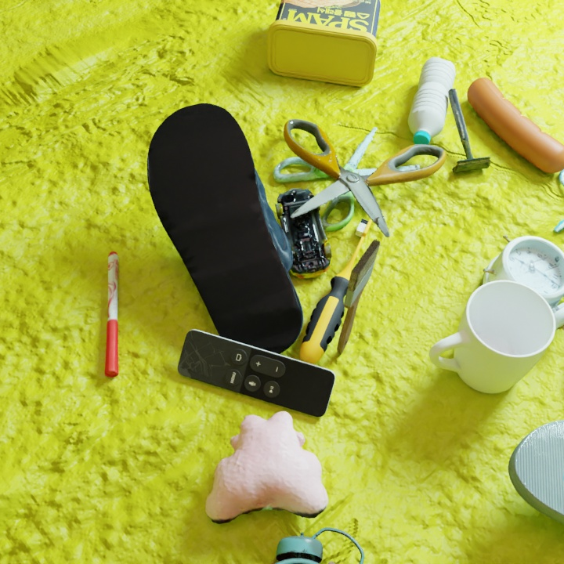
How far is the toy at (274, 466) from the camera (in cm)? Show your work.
Edges: (205, 501), (328, 500)
True span parallel to the image plane ≈ 10.5 cm
Span in pixels = √((328 - 205)² + (501 - 500)²) = 123 px
Focal length ≈ 720 px
Distance from the camera = focal length · true span / span in pixels = 720 · 10.5 / 123 = 61.5 cm
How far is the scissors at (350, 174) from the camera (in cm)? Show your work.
Edges: (294, 152), (418, 152)
True span parallel to the image plane ≈ 14.4 cm
Span in pixels = 418 - 294 = 124 px
Distance from the camera = focal length · true span / span in pixels = 720 · 14.4 / 124 = 83.6 cm
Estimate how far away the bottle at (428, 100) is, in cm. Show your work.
Edges: (443, 59), (420, 143)
True span parallel to the image plane ≈ 10.8 cm
Span in pixels = √((443 - 420)² + (143 - 59)²) = 87 px
Distance from the camera = focal length · true span / span in pixels = 720 · 10.8 / 87 = 89.4 cm
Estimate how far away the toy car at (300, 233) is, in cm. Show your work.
Edges: (294, 189), (313, 277)
True span parallel to the image plane ≈ 9.7 cm
Span in pixels = √((313 - 294)² + (277 - 189)²) = 90 px
Distance from the camera = focal length · true span / span in pixels = 720 · 9.7 / 90 = 77.6 cm
